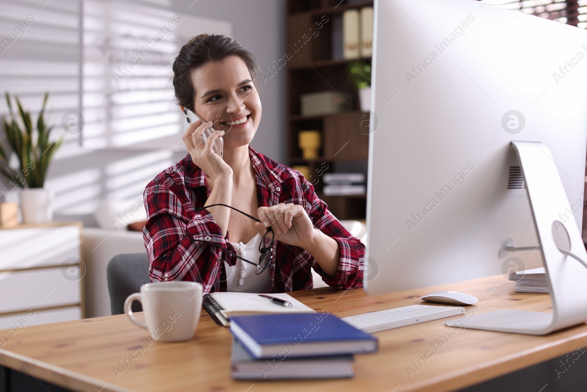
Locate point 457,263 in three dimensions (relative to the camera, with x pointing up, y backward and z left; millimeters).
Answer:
(-116, -913, -282)

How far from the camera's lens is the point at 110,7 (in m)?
3.80

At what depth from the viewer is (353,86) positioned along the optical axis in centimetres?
465

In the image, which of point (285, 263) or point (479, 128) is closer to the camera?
point (479, 128)

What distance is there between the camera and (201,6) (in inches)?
170

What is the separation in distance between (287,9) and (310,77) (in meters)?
0.65

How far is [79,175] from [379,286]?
11.0 feet

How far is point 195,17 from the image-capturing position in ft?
14.1

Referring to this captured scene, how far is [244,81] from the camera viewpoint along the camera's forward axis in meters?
1.56

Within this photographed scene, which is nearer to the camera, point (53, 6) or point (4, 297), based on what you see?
point (4, 297)

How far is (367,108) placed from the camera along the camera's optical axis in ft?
13.9

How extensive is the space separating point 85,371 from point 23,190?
2.90 meters

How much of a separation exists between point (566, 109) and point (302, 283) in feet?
2.68

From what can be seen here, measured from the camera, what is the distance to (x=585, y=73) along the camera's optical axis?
3.62 ft

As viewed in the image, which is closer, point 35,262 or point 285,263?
point 285,263

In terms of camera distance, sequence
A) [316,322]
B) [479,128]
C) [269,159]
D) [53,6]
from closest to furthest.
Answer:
1. [316,322]
2. [479,128]
3. [269,159]
4. [53,6]

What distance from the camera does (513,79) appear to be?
95 cm

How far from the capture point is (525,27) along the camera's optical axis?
96cm

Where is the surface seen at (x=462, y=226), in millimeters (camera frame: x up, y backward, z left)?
(-51, -901, -286)

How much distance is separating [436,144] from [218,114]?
0.85 m

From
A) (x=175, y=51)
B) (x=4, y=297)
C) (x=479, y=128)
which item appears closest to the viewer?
(x=479, y=128)

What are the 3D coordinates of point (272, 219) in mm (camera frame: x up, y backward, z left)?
(-54, -1225, 49)

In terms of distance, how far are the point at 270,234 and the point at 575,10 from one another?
8.69ft
